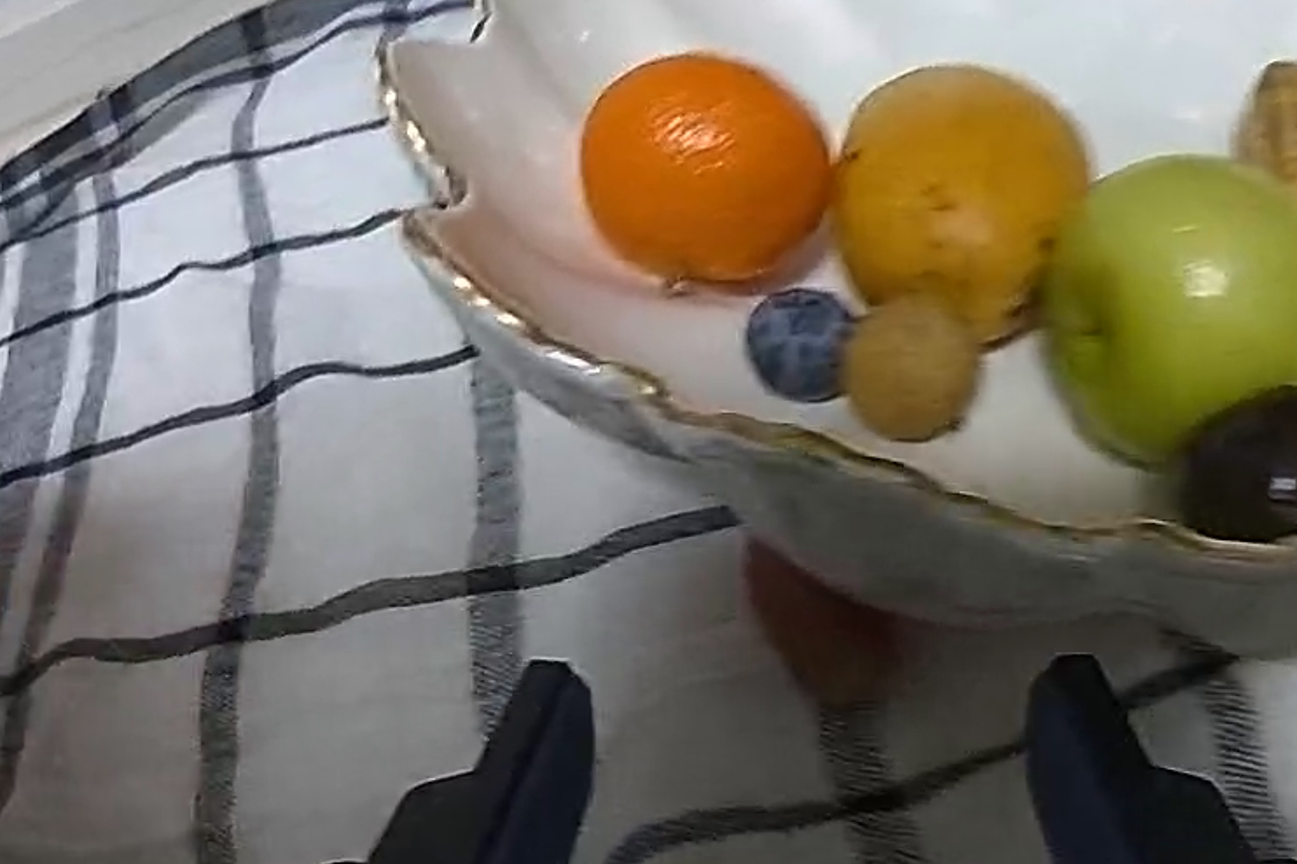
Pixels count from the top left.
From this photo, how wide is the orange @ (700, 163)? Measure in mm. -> Roughly 45mm.
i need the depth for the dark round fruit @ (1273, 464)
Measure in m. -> Maybe 0.135m.
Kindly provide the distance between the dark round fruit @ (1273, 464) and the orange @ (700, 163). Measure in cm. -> 10.7cm
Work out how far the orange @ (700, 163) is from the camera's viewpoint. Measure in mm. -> I'd estimate 184mm.
